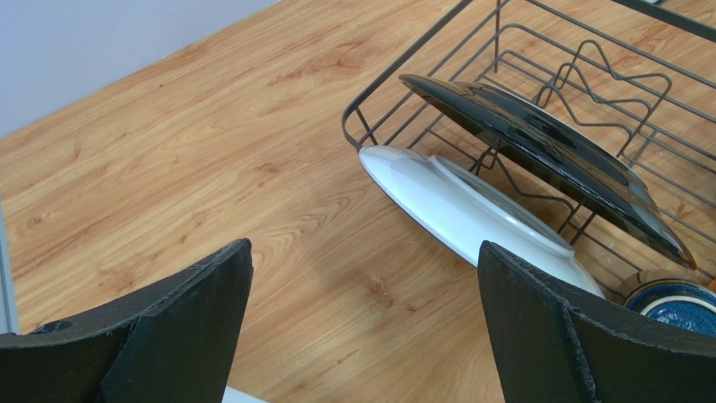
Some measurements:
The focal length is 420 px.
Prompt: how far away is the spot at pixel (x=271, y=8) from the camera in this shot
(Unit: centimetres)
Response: Looks like 56.9 cm.

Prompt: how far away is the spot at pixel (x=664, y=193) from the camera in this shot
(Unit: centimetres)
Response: Looks like 37.8 cm.

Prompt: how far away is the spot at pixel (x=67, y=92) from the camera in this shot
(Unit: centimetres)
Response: Looks like 53.0 cm.

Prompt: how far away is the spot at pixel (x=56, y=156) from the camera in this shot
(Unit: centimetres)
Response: Looks like 50.6 cm.

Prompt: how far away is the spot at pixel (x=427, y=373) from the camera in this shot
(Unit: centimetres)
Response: Looks like 34.2 cm.

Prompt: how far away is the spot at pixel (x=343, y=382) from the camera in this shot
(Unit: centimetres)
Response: Looks like 34.9 cm.

